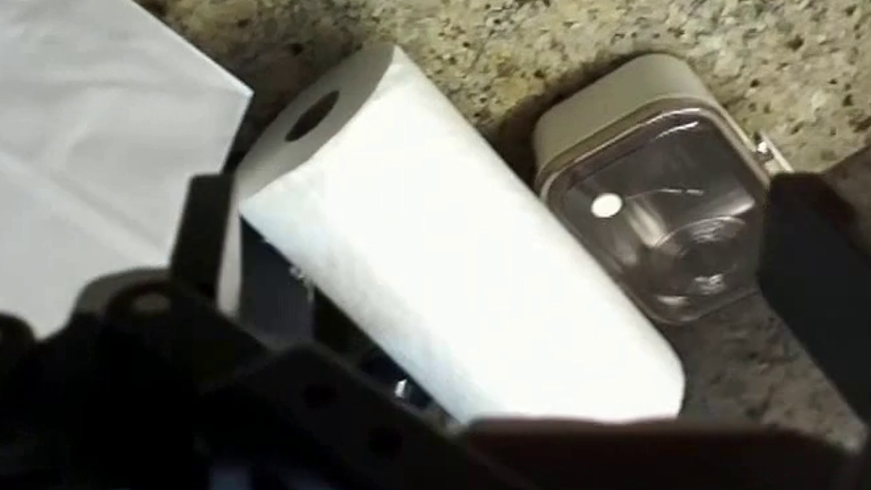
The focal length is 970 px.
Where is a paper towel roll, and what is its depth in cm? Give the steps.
Pixel: (450, 251)
Opposite edges: (392, 357), (550, 213)
Apparent size = sqrt((550 - 392)^2 + (357 - 213)^2) = 214 px
Real size ≈ 12.8 cm
Depth = focal length * real size / apparent size = 970 * 12.8 / 214 = 58.0 cm
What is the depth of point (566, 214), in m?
0.601
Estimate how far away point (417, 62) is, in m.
0.624
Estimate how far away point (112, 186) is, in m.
0.437
